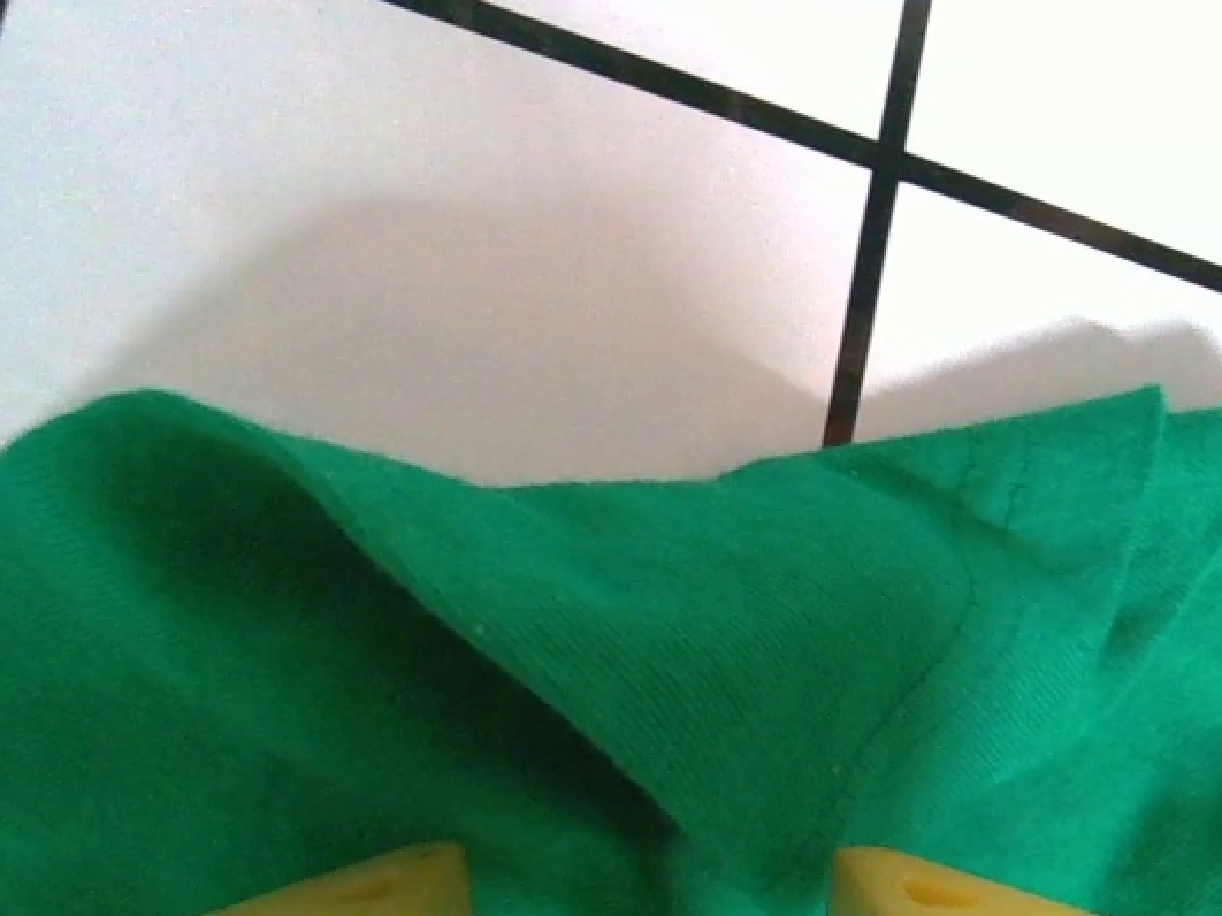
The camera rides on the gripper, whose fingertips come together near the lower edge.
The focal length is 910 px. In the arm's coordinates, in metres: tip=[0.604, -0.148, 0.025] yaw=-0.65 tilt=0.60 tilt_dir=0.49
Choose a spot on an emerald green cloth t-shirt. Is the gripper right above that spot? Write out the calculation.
Emerald green cloth t-shirt: pixel (1050, 654)
Spot straight below the gripper: (641, 882)
Error right in the picture ~ 0.043 m
Error up in the picture ~ 0.025 m
Picture right, in the arm's axes = (cos(yaw), sin(yaw)) = (cos(-0.65), sin(-0.65)) = (0.796, -0.605)
Picture up, in the arm's axes = (-sin(yaw), cos(yaw)) = (0.605, 0.796)
Move = error right * picture right + error up * picture up = 0.043 * (0.796, -0.605) + 0.025 * (0.605, 0.796) = (0.049, -0.006) m
Target = tip + move = (0.604, -0.148) + (0.049, -0.006) = (0.653, -0.154) m
Length of the move = sqrt(0.049**2 + (-0.006)**2) = 0.049 m
Lined up (within 0.02 m)? 0.049 >= 0.02, so no
